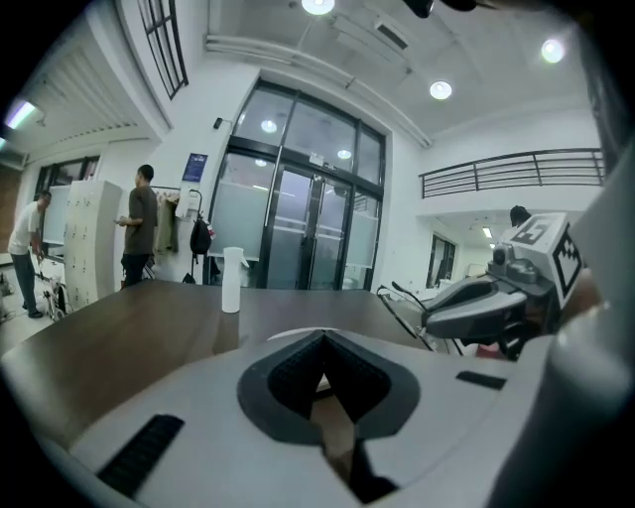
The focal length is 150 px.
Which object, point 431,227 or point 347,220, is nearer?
point 347,220

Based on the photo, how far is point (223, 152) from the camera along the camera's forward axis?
1.922 m

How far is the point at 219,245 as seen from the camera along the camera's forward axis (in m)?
2.185

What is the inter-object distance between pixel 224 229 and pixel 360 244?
2.667 m

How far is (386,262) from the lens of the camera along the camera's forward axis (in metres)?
3.166

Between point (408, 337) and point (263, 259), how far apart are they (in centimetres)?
240.1

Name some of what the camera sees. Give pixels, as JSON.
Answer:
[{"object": "case", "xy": [287, 335]}]

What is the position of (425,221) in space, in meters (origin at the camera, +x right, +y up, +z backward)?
(2.967, 0.930, -3.700)

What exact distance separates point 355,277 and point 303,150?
286.7 centimetres

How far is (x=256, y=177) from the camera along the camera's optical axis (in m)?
2.294

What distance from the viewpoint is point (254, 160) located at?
224.0 cm

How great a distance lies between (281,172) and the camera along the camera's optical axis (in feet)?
7.921

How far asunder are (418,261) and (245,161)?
4592 mm

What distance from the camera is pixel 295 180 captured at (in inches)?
99.74

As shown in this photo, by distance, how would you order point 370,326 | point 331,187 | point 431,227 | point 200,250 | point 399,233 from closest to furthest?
1. point 370,326
2. point 200,250
3. point 331,187
4. point 399,233
5. point 431,227

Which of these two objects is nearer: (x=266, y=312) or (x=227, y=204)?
(x=266, y=312)

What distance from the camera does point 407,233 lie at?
338.8 centimetres

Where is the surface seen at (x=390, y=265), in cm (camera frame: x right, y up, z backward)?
(159.6, -24.8, -322.8)
